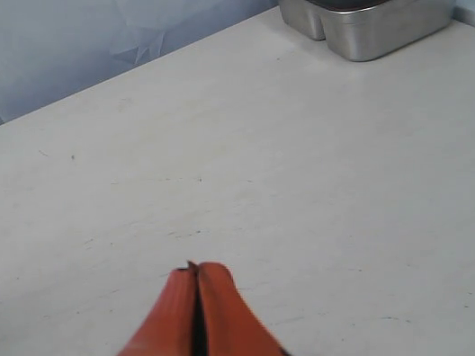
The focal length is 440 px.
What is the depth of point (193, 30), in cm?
71.3
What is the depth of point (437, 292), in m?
0.263
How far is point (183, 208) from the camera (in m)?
0.391
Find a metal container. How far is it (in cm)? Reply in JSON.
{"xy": [367, 15], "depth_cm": 43.2}
